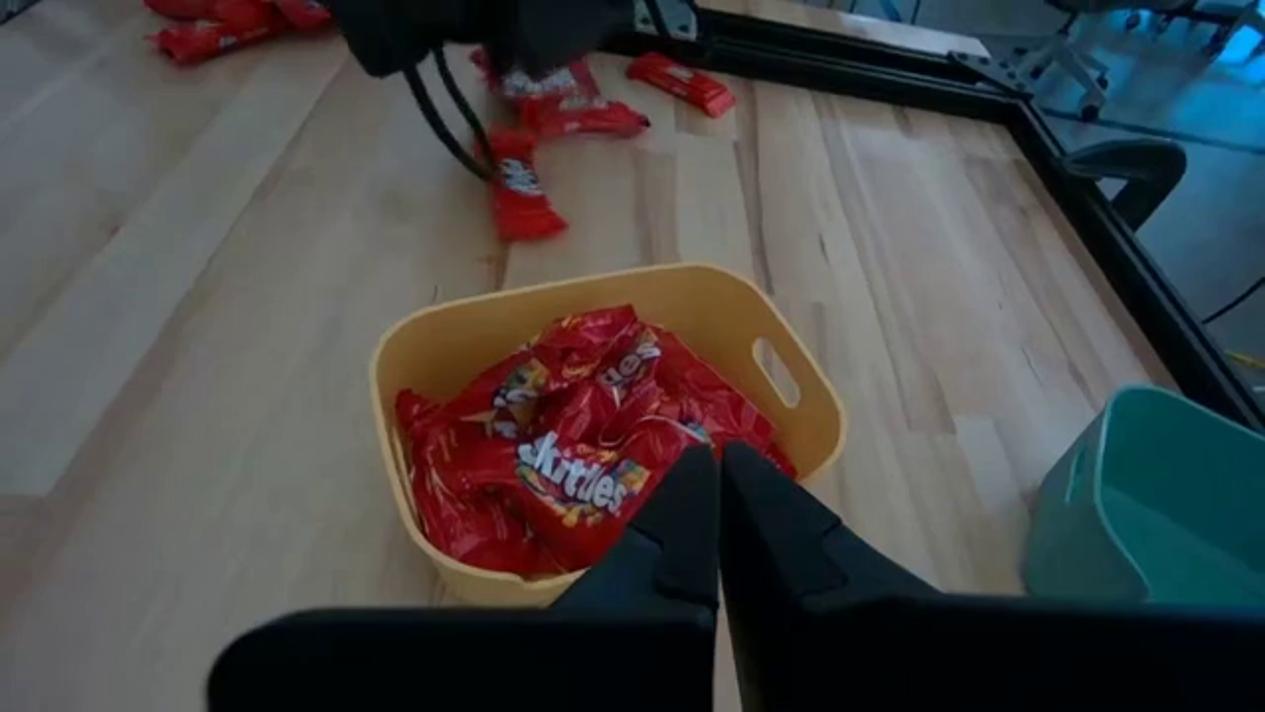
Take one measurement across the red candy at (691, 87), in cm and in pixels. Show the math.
Real size ≈ 8.2 cm
Edges: (635, 61), (732, 106)
Size in pixels = √((732 - 635)² + (106 - 61)²) = 107 px
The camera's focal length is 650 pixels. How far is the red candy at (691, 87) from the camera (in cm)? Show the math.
Distance from the camera = focal length · real size / size in pixels = 650 · 8.2 / 107 = 49.8 cm
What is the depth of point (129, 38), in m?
0.41
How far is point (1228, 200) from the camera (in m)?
2.42
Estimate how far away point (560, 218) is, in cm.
35.8
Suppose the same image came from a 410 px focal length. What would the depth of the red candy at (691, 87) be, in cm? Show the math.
Distance from the camera = focal length · real size / size in pixels = 410 · 8.2 / 107 = 31.4 cm
